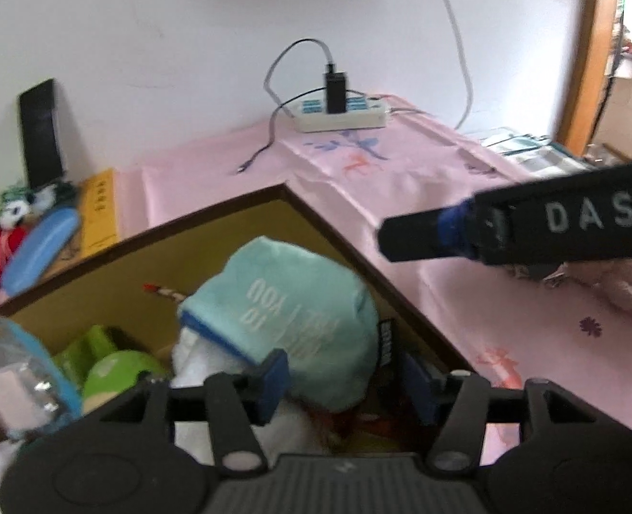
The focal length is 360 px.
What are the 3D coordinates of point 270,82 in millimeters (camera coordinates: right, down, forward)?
(-89, -323, 604)

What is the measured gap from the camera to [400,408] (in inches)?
6.56

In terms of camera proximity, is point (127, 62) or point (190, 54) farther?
point (190, 54)

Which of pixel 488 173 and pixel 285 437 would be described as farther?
pixel 488 173

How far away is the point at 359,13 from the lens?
586 mm

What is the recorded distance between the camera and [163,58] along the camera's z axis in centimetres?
47.9

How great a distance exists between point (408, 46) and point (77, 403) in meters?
0.836

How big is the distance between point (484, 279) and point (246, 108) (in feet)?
1.673

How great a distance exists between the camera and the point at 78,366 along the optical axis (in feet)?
0.691

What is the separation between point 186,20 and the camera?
459mm

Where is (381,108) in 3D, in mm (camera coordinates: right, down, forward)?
(113, -266, 594)

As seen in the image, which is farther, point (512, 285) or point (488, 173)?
point (488, 173)

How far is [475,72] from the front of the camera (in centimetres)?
81.9

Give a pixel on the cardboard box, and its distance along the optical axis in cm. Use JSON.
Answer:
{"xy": [318, 220], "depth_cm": 22.6}

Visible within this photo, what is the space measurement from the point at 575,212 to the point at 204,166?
53.6 cm

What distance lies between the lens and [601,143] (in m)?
1.894

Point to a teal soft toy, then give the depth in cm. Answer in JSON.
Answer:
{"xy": [290, 306], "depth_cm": 18.9}

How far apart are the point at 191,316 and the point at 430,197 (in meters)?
0.339

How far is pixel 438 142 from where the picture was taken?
1.820 feet
